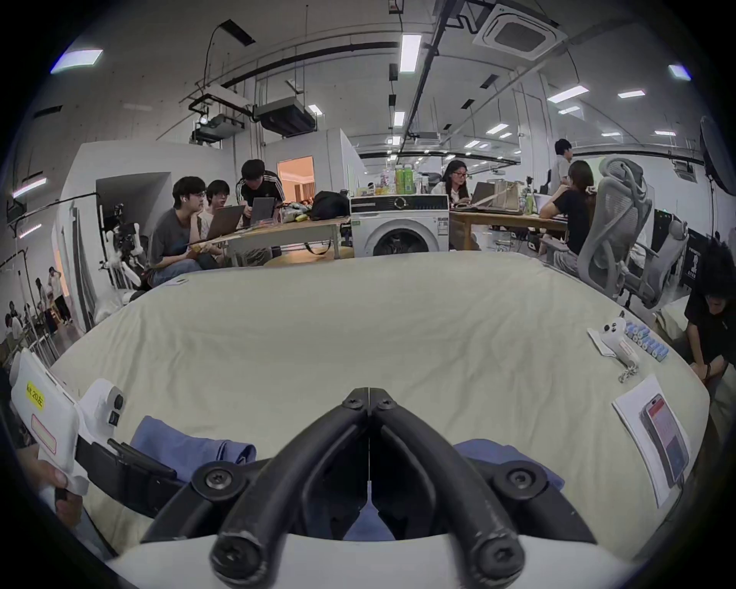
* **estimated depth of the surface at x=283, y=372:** 1 ft
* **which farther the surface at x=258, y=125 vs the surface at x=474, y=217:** the surface at x=258, y=125
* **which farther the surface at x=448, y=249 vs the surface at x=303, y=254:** the surface at x=303, y=254
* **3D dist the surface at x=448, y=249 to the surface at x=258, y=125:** 22 ft
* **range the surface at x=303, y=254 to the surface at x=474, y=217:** 4 ft
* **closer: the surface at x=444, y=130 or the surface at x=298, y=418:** the surface at x=298, y=418
